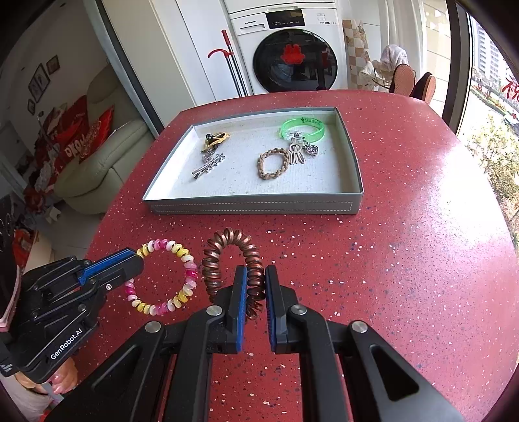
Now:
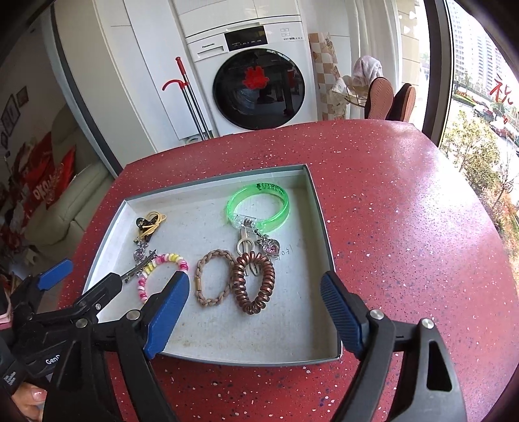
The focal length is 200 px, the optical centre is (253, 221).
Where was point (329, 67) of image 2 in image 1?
[360, 51]
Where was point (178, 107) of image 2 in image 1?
[220, 75]
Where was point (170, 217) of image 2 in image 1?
[233, 135]
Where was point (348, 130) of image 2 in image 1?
[372, 98]
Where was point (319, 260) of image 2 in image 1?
[345, 158]
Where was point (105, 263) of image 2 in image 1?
[172, 168]
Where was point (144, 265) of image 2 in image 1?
[213, 164]
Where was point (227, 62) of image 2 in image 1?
[267, 38]
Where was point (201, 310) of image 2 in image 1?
[262, 182]
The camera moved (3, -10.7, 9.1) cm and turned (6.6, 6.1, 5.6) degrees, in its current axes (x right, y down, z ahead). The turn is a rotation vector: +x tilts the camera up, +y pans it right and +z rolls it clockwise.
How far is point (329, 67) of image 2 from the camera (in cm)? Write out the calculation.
Same point in image 1: (360, 51)
Lens distortion: too large to triangulate
Depth by eye ~ 81.4 cm
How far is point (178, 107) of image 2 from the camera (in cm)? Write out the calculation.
Same point in image 1: (220, 75)
Lens distortion: too large to triangulate
Depth by eye ~ 97.6 cm
